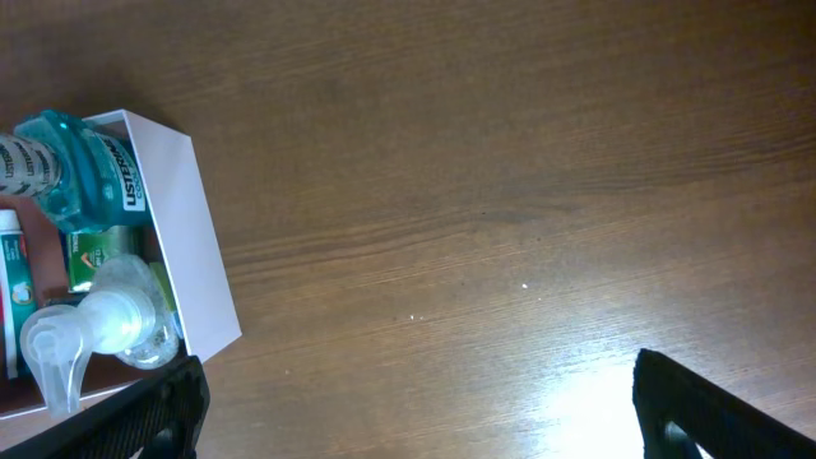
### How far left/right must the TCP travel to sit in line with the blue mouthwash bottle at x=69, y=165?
Left 20.2 cm.

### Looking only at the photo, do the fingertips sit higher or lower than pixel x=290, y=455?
Higher.

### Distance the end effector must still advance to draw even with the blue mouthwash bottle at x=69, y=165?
Approx. 16.5 cm.

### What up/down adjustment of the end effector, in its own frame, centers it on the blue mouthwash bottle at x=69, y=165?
Up 0.4 cm.

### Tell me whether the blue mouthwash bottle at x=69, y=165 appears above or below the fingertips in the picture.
Above.

